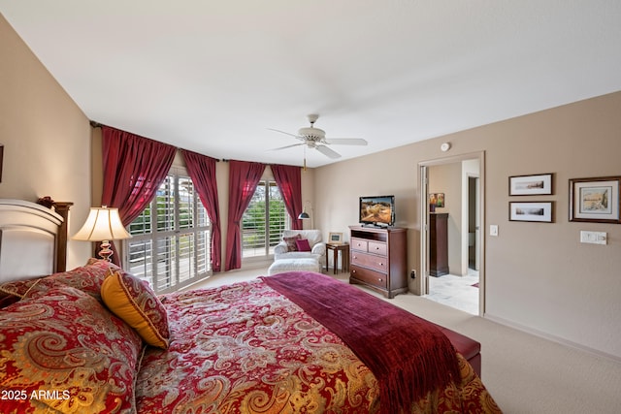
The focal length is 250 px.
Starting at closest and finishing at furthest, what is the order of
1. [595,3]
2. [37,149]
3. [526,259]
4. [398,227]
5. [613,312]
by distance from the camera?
[595,3] → [37,149] → [613,312] → [526,259] → [398,227]

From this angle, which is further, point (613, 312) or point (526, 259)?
point (526, 259)

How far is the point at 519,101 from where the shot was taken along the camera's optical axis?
2.50 meters

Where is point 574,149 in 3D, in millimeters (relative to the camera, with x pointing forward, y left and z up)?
(2541, -2658, 576)

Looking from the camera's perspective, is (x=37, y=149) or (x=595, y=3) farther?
(x=37, y=149)

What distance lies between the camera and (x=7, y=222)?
4.40ft

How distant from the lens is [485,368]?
226 centimetres

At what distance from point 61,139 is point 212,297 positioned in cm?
190

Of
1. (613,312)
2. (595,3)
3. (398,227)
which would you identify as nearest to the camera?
(595,3)

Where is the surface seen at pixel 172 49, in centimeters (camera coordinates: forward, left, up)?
(167, 91, 104)

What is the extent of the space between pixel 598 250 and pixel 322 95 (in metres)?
3.02

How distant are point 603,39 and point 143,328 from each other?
10.4 ft

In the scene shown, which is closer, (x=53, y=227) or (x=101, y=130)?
(x=53, y=227)

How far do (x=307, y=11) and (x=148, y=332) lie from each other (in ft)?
6.18

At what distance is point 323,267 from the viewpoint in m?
5.80

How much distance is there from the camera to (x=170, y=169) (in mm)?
4047

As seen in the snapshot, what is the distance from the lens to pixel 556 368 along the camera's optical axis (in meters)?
2.24

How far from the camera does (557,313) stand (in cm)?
266

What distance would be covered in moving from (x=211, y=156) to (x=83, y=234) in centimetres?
286

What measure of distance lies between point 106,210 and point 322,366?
2478 mm

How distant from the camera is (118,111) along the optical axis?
268 cm

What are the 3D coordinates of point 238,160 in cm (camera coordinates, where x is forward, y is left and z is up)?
(528, 151, 97)

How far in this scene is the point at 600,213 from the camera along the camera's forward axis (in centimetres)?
240
